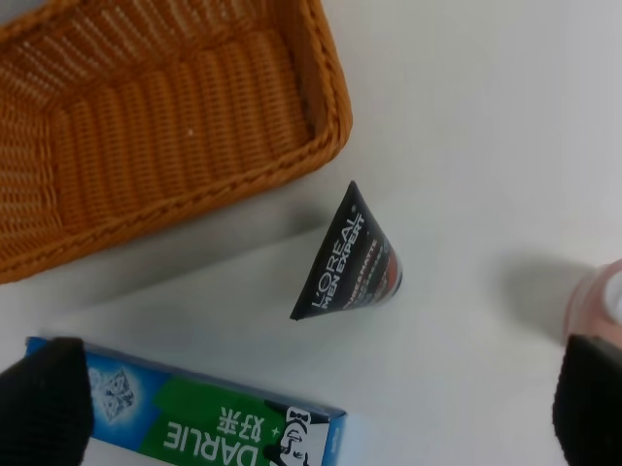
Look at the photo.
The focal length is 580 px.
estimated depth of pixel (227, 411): 39cm
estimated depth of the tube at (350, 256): 32cm
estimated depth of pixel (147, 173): 47cm
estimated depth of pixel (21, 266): 40cm
